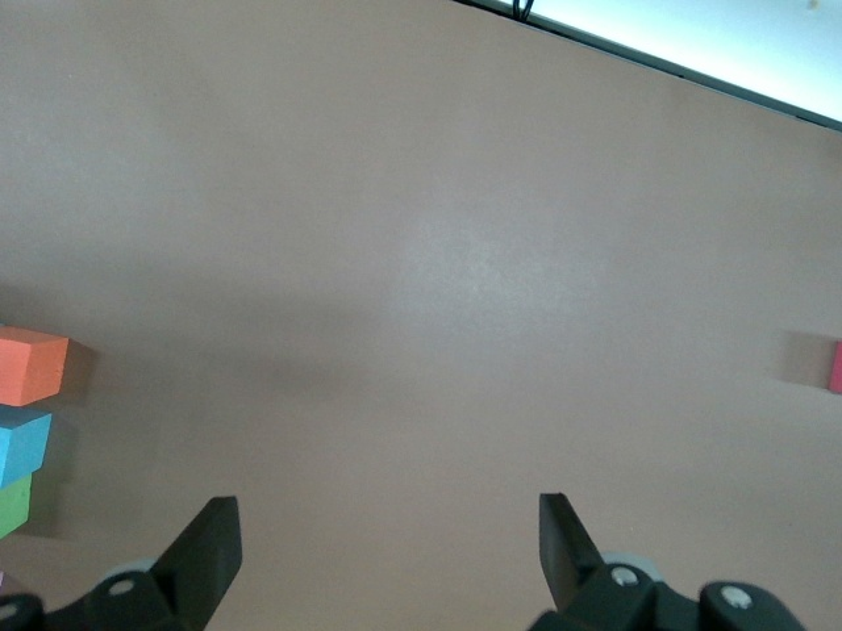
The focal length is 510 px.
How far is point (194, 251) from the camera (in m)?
0.526
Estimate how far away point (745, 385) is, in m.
0.588
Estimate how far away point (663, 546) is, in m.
0.593
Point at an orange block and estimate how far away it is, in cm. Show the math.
Location: (33, 355)
Endpoints: (34, 331), (34, 400)
Span in the image = 400 - 331 = 69 px
Real span ≈ 6.6 cm
Distance = focal length · real span / span in the image = 510 · 6.6 / 69 = 48.8 cm
